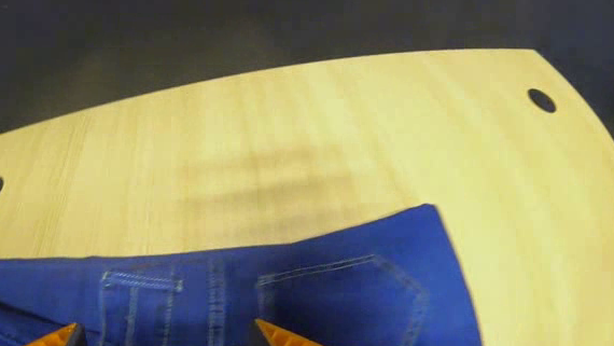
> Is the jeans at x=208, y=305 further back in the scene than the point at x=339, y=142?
no
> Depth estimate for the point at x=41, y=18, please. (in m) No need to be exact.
0.28 metres
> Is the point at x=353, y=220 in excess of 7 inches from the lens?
yes
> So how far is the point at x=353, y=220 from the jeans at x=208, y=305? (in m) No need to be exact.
0.17 metres
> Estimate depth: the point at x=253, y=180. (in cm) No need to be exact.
38 centimetres
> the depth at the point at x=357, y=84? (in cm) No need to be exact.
49 centimetres
